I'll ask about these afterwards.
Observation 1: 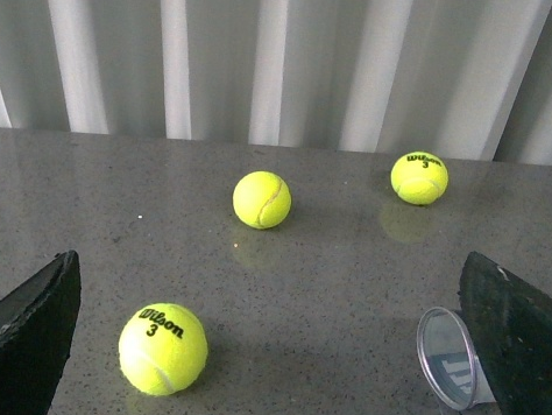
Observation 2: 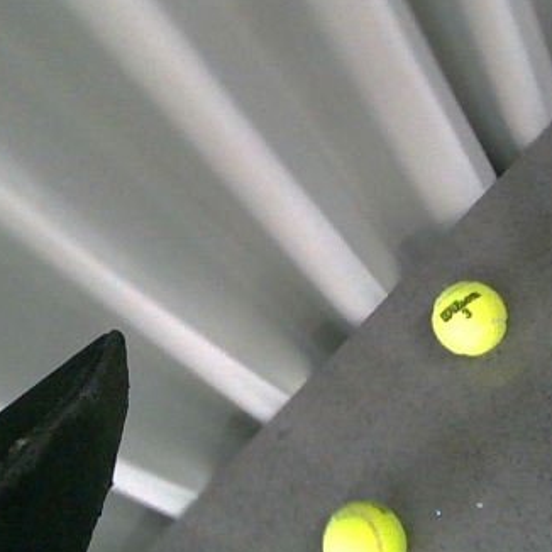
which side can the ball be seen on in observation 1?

left

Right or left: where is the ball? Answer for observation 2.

right

